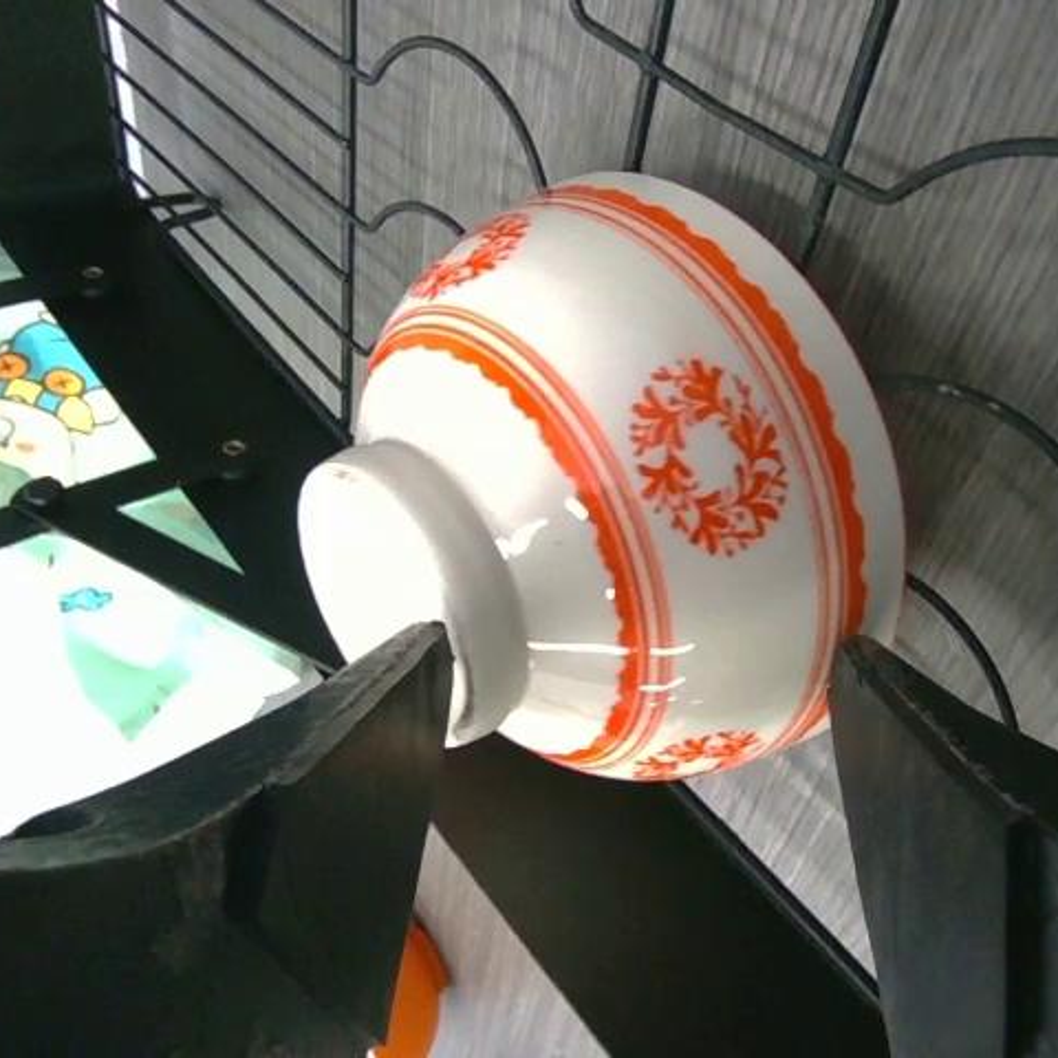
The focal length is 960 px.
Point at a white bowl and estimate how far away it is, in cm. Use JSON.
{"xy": [611, 490], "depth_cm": 12.6}
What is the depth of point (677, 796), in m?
0.215
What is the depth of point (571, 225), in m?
0.135
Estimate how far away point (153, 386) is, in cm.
27.1
